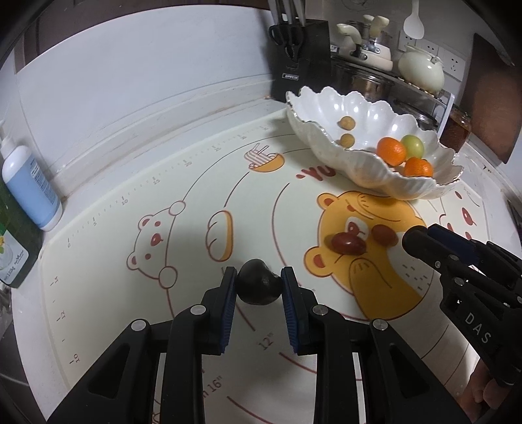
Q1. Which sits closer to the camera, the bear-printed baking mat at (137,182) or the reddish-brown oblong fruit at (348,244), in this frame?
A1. reddish-brown oblong fruit

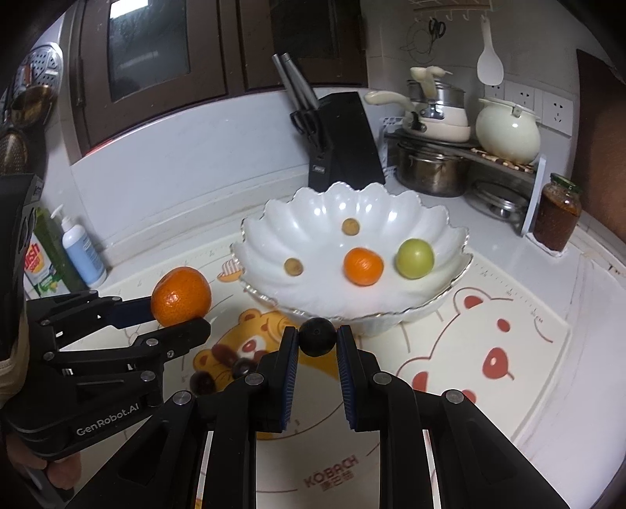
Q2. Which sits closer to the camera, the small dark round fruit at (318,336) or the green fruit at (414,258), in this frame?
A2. small dark round fruit

